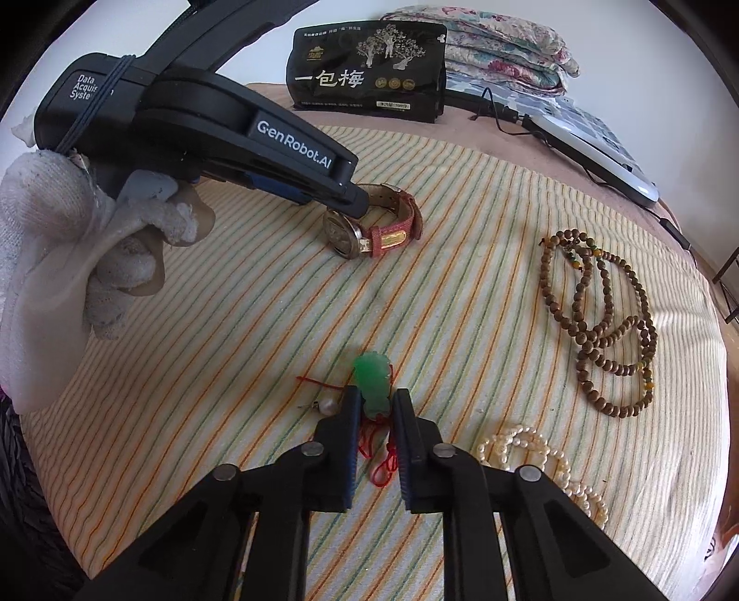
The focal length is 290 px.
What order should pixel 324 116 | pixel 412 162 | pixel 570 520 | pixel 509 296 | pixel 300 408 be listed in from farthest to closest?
pixel 324 116 > pixel 412 162 > pixel 509 296 > pixel 300 408 > pixel 570 520

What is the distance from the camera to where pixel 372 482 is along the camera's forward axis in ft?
0.332

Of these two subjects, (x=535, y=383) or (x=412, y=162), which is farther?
(x=412, y=162)

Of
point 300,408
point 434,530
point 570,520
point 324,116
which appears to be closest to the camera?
point 570,520

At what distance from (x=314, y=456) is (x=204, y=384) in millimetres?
84

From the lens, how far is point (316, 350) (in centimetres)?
13.2

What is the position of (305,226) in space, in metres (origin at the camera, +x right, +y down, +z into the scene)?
(-0.043, -0.063, 0.178)

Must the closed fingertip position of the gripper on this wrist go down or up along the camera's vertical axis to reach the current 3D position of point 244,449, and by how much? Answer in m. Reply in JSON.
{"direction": "down", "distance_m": 0.019}

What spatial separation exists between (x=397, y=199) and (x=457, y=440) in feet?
0.476

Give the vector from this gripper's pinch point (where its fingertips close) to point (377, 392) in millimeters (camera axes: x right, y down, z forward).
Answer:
(1, -8, -17)

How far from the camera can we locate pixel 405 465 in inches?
2.82

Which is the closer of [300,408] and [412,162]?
[300,408]

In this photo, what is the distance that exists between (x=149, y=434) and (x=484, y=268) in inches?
8.23

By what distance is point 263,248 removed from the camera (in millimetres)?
168

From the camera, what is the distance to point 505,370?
4.95 inches

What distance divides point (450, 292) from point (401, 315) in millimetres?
31

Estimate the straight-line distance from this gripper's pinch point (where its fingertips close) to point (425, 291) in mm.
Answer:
62

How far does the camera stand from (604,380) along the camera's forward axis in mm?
118

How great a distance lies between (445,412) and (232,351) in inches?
4.20

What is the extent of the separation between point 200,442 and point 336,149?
0.451 ft

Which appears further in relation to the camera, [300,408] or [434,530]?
[300,408]

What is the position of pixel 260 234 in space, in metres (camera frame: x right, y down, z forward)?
(-0.074, -0.058, 0.175)

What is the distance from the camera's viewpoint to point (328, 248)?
0.546 ft

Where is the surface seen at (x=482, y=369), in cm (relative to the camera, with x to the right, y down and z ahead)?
(5.3, 2.3, 12.7)

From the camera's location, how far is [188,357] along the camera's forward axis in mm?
128

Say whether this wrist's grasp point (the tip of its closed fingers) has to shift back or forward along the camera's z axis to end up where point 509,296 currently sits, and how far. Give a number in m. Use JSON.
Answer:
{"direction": "forward", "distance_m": 0.018}

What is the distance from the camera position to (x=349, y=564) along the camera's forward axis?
3.21 inches
